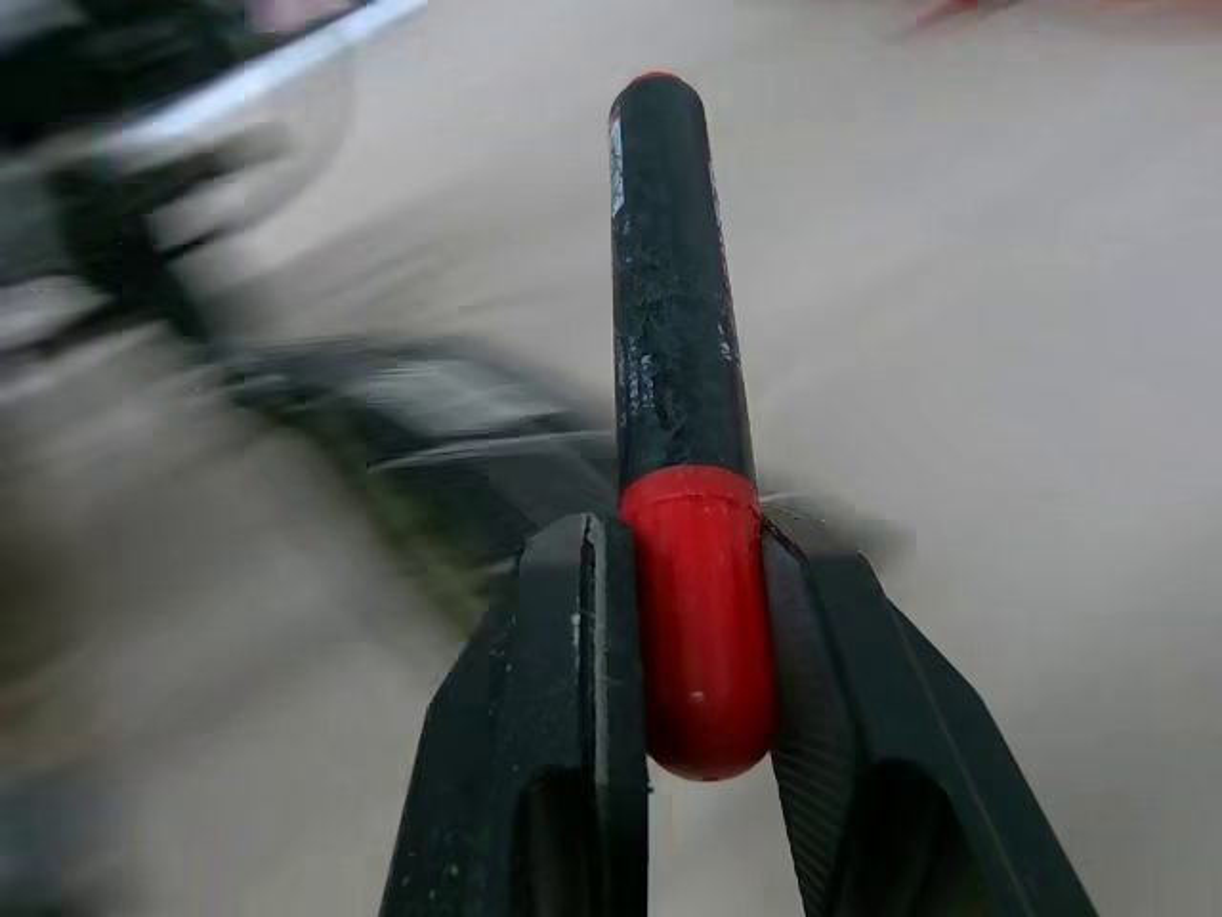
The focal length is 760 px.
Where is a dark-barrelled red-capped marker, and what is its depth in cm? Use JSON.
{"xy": [690, 505], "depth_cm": 8.7}
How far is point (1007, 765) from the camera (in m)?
0.06
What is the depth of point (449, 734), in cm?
6.2
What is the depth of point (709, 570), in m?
0.08
